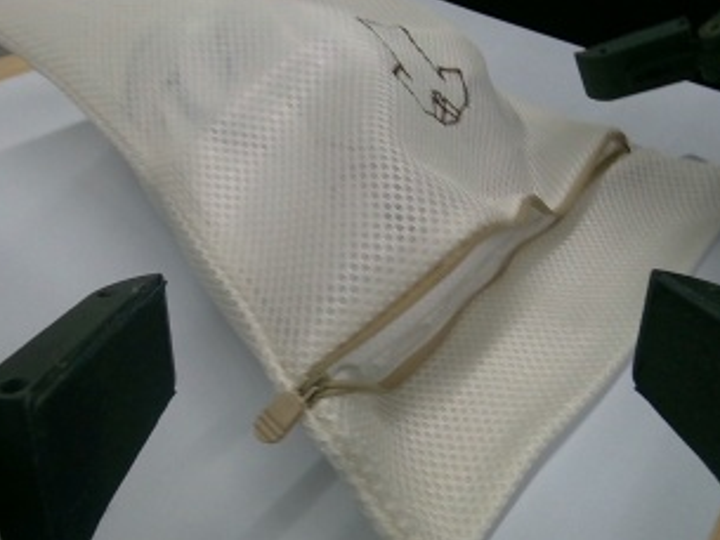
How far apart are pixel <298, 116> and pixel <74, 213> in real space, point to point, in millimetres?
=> 149 mm
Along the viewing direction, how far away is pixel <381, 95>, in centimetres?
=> 21.0 cm
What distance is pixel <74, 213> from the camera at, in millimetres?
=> 276 mm
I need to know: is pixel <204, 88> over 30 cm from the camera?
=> No
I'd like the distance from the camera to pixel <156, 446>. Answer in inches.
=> 7.5 in
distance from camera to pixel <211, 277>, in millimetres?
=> 197 mm
